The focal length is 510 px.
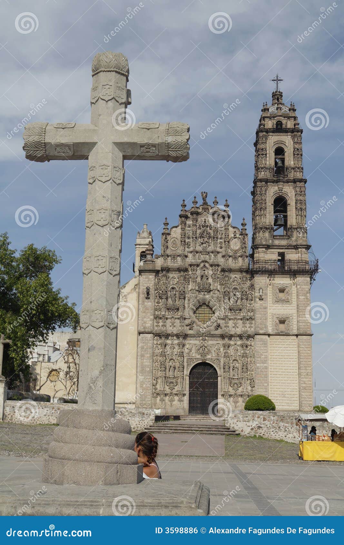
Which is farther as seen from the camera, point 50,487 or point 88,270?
point 88,270

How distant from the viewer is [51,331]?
1118 inches

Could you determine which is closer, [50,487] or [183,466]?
[50,487]

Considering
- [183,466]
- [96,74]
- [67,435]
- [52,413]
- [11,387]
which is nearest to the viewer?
[67,435]

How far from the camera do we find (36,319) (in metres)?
26.9

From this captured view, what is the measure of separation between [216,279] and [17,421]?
15958mm

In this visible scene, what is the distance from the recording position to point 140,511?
4.55 metres

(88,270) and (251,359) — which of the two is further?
(251,359)

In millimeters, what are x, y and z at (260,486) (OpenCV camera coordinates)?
(1466, 3545, 8383)

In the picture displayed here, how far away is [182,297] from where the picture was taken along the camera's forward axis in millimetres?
32625

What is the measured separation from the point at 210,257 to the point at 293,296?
231 inches

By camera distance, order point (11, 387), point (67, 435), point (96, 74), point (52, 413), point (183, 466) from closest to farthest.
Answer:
point (67, 435) → point (96, 74) → point (183, 466) → point (52, 413) → point (11, 387)

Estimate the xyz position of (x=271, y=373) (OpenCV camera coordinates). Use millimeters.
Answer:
(6143, 6253, 31250)

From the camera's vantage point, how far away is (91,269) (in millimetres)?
6707

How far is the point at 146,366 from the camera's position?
31578mm

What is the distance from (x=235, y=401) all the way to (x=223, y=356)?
112 inches

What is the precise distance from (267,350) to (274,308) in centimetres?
278

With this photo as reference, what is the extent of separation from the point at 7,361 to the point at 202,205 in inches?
631

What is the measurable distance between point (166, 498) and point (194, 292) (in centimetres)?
2811

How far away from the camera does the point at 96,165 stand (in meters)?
7.04

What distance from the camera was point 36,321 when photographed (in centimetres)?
2702

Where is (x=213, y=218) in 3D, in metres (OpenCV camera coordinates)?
(2.80, -3.63, 34.00)

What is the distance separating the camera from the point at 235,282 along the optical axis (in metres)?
32.8
